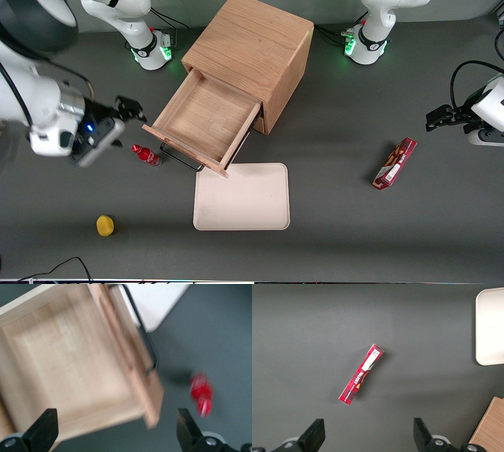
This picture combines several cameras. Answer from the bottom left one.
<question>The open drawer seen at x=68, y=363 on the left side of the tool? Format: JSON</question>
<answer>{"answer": true}</answer>
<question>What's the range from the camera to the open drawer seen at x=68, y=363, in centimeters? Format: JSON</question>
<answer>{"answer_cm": 39.6}</answer>
